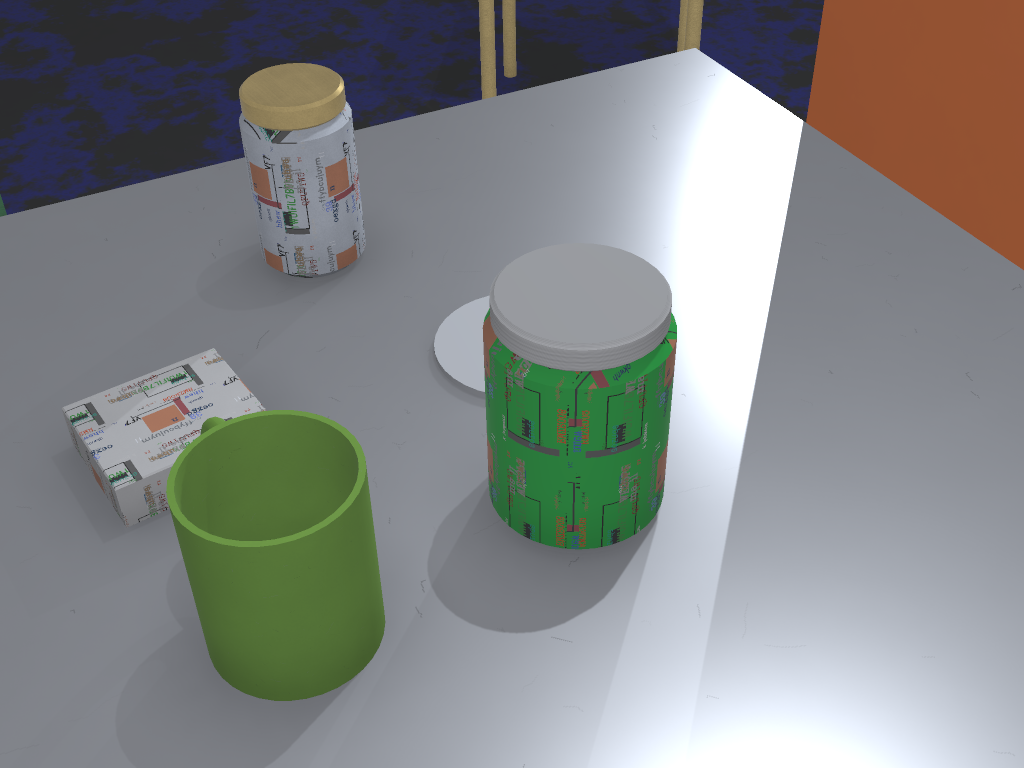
### From the mug at (288, 586), how far is the box at (152, 428)? Answer in a sentence.
My estimate is 17.8 centimeters.

### How far does pixel (73, 284) lie from the point of view of this shot? Answer in a sentence.
Pixel (73, 284) sits about 77.2 centimeters away.

### The box at (152, 428) closer than pixel (344, 491)? Return a boolean.
False

### Tell me how far into the scene the mug at (288, 586) sits, measured from the camera. Answer in a sentence.
I'd say 48.4 centimeters.

### Which is closer: pixel (877, 271), the jar at (578, 393)? Answer in a sentence.
That would be the jar at (578, 393).

### Between pixel (178, 401) and pixel (499, 219), which is further from where the shot was taken? Tell me briefly.
Pixel (499, 219), by depth.

